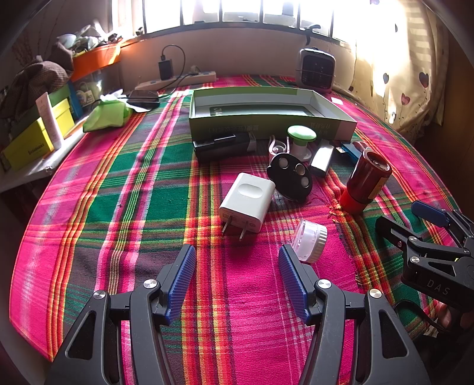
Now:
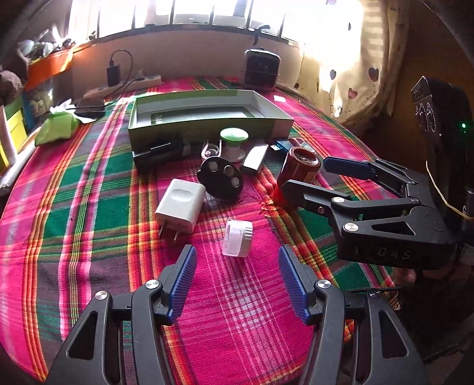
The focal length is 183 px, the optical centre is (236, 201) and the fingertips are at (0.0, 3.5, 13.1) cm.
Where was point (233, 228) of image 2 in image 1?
[307, 229]
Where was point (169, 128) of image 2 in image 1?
[233, 120]
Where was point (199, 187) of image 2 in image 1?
[269, 183]
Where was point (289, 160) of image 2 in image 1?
[362, 164]
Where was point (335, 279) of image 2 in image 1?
[392, 293]
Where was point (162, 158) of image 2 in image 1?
[226, 151]
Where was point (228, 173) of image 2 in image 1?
[299, 171]
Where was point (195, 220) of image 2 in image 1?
[263, 219]
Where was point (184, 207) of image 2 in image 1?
[253, 203]
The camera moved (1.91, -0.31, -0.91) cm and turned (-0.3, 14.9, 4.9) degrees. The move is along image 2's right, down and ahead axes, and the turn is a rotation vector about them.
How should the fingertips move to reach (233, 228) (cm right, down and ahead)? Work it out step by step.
In image 1: (307, 229)
Lens distortion: too large to triangulate
Depth by eye ~ 12.5 cm
Right of the camera = (x - centre x) * depth / focal length = (233 - 236) * 12.5 / 183 = -0.2 cm
Down from the camera = (y - centre y) * depth / focal length = (228 - 201) * 12.5 / 183 = 1.8 cm
From the fingertips = (right, down, depth) - fingertips = (-0.2, 1.8, 12.5) - (0.0, 3.5, 13.1) = (-0.2, -1.7, -0.6) cm
If I closed now, would that point be between the fingertips? maybe
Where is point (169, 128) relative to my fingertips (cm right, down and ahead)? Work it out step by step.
In image 1: (233, 120)
Lens distortion: too large to triangulate
Depth by eye ~ 19.6 cm
Right of the camera ~ -8.0 cm
Down from the camera ~ -8.8 cm
From the fingertips = (right, down, depth) - fingertips = (-8.0, -8.8, 19.6) - (0.0, 3.5, 13.1) = (-8.0, -12.3, 6.5) cm
If I closed now, would that point be between the fingertips? no
